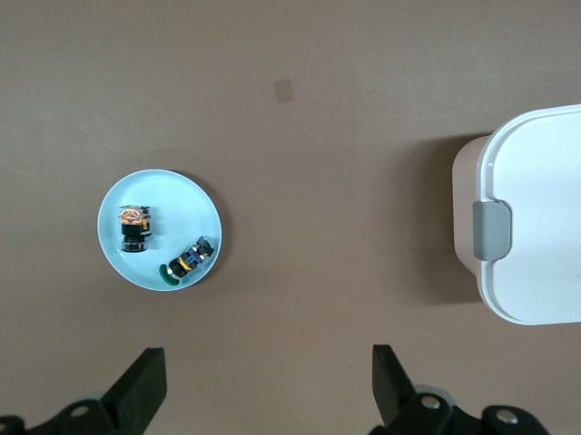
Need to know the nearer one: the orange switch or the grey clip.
grey clip
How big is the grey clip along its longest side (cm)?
6.5
